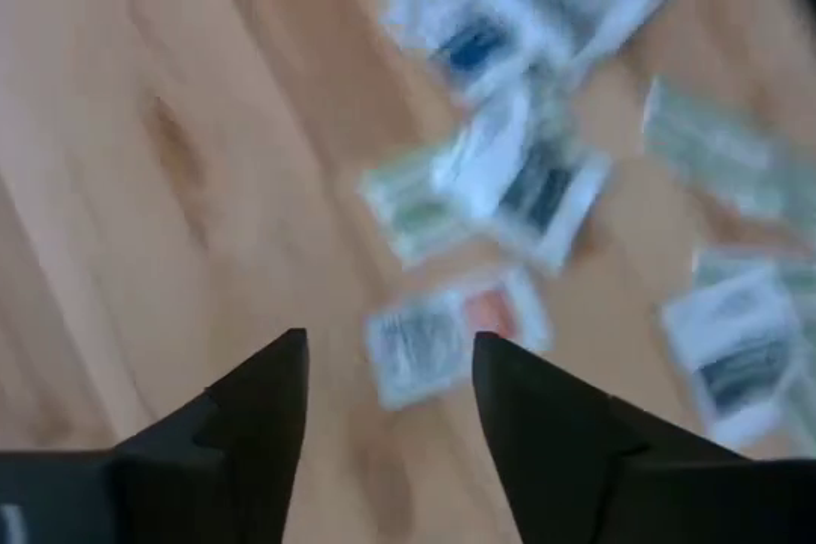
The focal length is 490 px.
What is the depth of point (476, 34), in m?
0.17
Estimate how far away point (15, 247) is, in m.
0.14
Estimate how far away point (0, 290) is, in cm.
13.8
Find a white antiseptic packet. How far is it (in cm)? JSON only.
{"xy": [732, 324], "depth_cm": 17.4}
